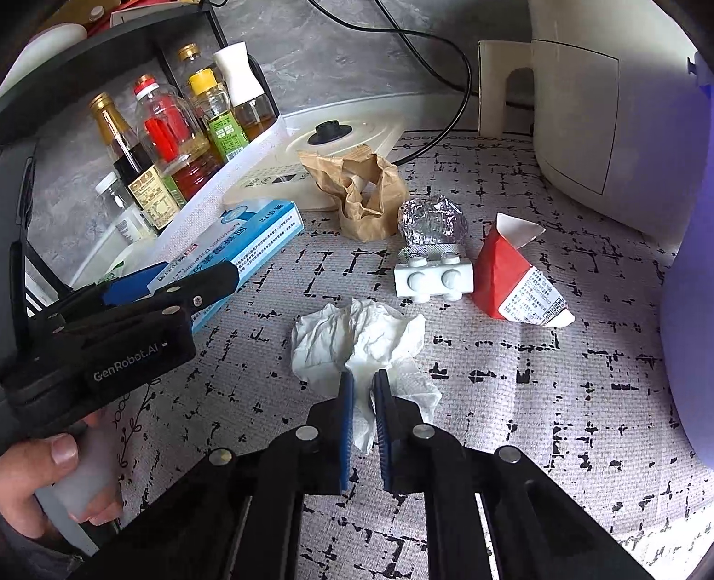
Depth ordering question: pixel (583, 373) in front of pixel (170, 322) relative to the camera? No.
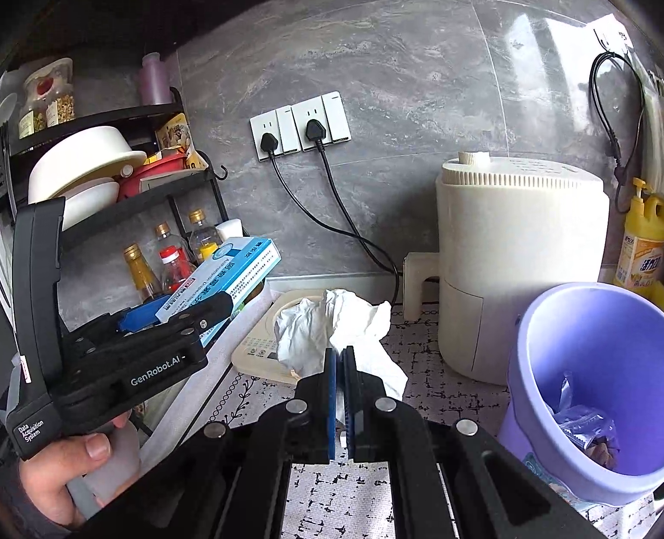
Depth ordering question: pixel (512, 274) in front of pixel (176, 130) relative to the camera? Yes.
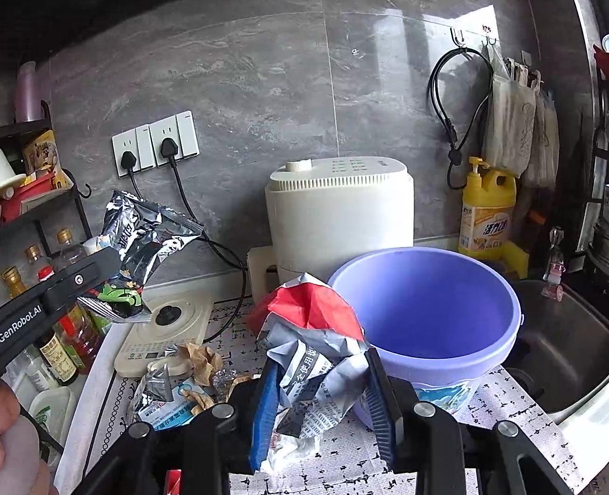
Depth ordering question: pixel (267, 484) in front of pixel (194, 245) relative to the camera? Yes.
